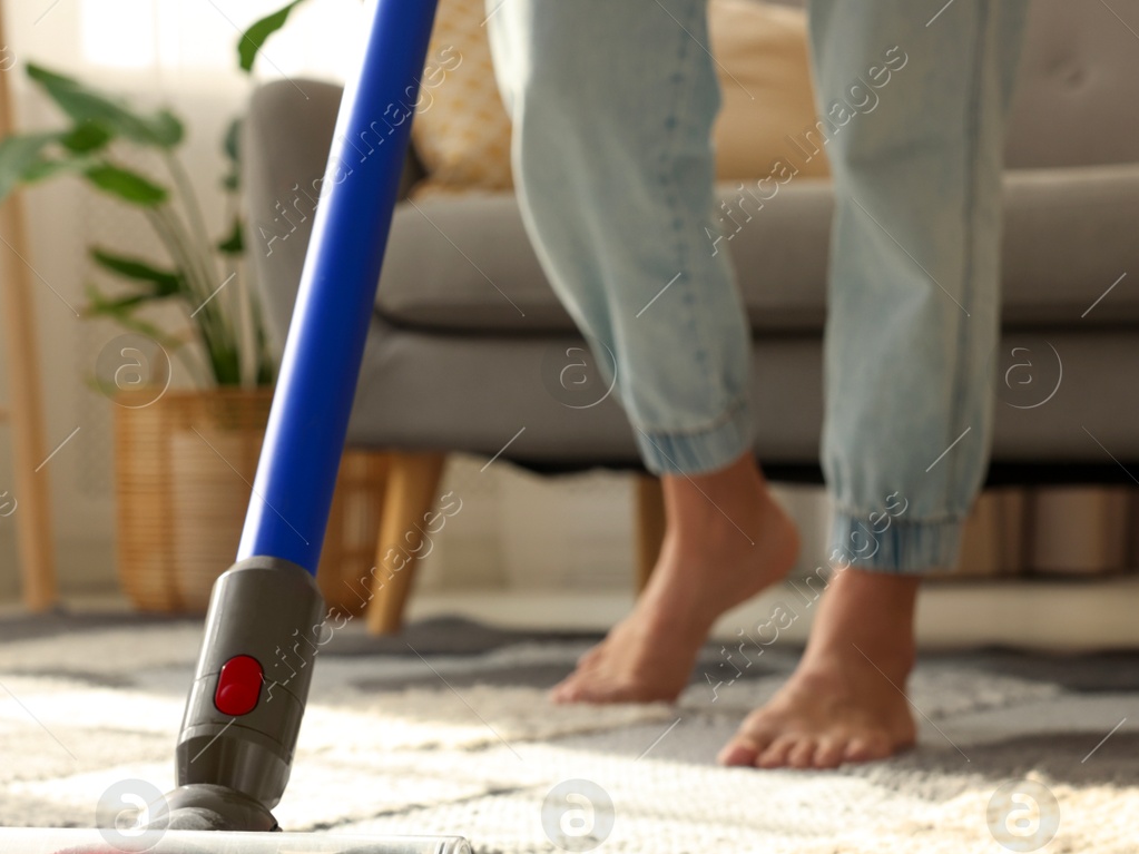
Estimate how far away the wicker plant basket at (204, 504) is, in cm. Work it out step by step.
Edge pixels: (115, 502), (382, 502)
Real size ≈ 33.9 cm
Size in the image = 382 - 115 = 267 px
Focal length ≈ 3660 px
Depth = focal length · real size / size in the image = 3660 · 33.9 / 267 = 464.7 cm
